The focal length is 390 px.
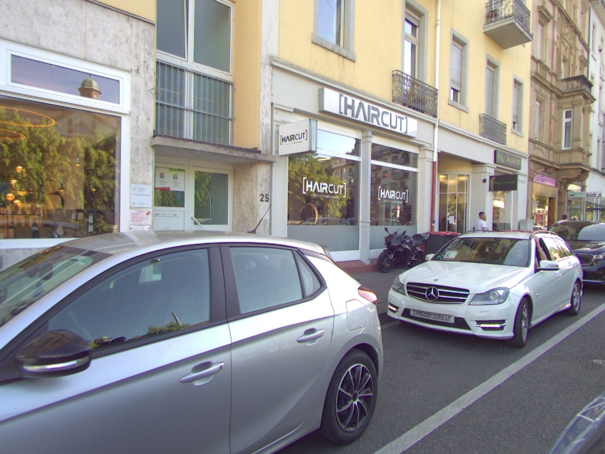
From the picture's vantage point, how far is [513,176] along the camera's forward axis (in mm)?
15282

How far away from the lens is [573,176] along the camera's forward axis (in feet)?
76.5

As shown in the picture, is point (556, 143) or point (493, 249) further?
point (556, 143)

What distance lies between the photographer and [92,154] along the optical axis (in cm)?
756

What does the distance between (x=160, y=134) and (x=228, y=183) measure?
2302 millimetres

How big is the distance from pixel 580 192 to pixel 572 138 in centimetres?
310

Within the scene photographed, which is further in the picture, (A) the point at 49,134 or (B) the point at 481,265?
(A) the point at 49,134

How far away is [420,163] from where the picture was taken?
12.3 metres

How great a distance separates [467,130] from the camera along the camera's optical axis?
1385cm

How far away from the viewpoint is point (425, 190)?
1232 cm

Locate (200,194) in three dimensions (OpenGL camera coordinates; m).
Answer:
(-2.53, 0.78, -9.44)

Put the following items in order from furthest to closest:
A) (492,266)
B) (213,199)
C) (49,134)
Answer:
(49,134) → (213,199) → (492,266)

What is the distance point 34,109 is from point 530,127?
19962 millimetres

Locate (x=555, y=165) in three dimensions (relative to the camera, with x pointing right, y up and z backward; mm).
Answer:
(13200, 3127, -21079)

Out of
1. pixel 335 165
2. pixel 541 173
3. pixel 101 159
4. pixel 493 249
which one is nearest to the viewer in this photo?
pixel 101 159

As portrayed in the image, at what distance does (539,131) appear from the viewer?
20206 millimetres

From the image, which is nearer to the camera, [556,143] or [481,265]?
[481,265]

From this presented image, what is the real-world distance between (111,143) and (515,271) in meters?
6.70

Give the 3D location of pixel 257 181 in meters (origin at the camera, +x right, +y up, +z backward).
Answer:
(-0.92, 0.88, -7.68)

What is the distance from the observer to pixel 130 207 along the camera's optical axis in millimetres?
5910

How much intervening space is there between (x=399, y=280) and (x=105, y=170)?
18.0ft

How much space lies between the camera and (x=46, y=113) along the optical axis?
19.5 feet

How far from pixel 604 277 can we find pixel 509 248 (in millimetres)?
3476
